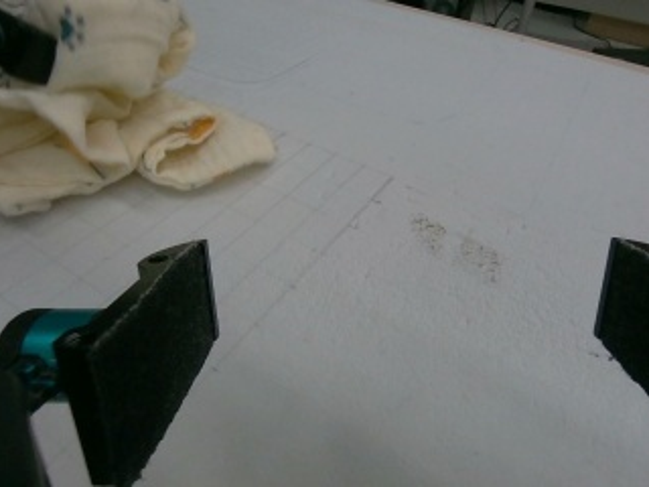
> Depth reading at the cloth seen at (x=82, y=130)? I need it in cm.
21.7
> Checking: how far is the point at (x=609, y=27) from my camera right now? I need it in cm.
205.3
> Out of the point at (x=289, y=57) and the point at (x=220, y=195), which is closer in?
point at (x=220, y=195)
> please estimate depth for the point at (x=546, y=37)
I need it in cm.
212.2
> How far away from the viewer does the point at (x=7, y=141) sit? I need it in cm.
22.5
> What's the depth of the point at (x=319, y=352) in this frame? I need it in cm.
17.2
> So how far away from us is the point at (x=550, y=319) in this picture? I need it in cm.
18.1
